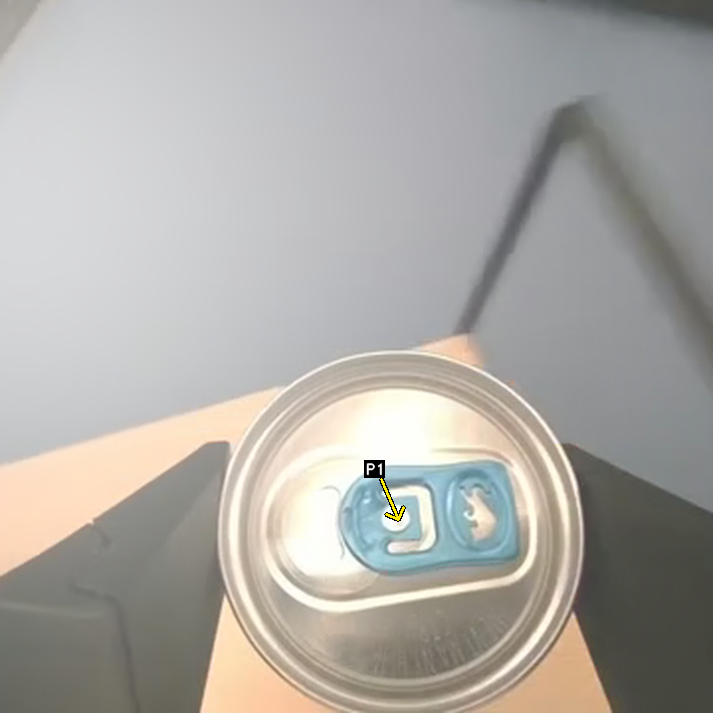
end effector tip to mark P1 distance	8 mm
